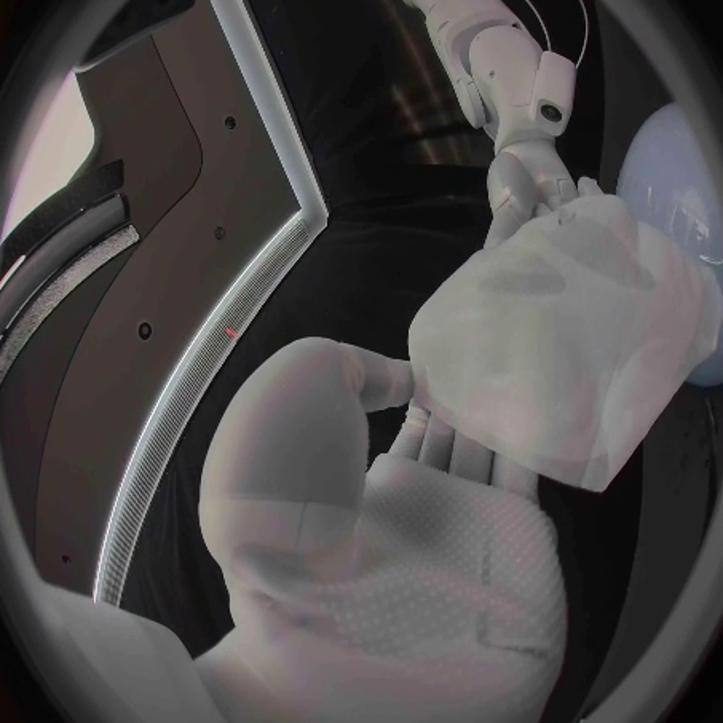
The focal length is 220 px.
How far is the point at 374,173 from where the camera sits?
45.69 inches

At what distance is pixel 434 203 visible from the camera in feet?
3.608

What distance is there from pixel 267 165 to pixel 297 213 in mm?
335

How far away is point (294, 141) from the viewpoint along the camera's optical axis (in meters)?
1.141

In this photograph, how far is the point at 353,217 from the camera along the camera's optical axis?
140.0 centimetres

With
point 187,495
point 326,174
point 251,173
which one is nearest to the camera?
point 187,495

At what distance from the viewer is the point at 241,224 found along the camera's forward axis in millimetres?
1061

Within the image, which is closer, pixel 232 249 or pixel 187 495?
pixel 187 495

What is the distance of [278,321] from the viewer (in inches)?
44.42

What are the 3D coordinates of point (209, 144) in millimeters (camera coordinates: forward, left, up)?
(775, 821, 921)

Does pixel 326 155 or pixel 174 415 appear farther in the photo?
pixel 326 155

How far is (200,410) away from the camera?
1.018 meters

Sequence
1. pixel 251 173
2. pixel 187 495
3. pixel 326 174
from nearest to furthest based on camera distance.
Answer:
pixel 187 495, pixel 251 173, pixel 326 174

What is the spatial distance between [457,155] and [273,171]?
108.6cm

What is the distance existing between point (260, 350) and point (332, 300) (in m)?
0.425

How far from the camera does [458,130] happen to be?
30.94 inches

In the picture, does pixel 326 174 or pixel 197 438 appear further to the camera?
pixel 326 174

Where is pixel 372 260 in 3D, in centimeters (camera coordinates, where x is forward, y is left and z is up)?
(110.1, -5.7, 42.5)

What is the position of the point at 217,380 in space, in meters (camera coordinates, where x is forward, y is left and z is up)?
(1.077, 0.810, -0.089)

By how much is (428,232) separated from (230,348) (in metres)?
1.245

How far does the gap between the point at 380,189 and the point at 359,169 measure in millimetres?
169

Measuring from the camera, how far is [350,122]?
98.4 centimetres

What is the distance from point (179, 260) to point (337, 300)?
853 millimetres
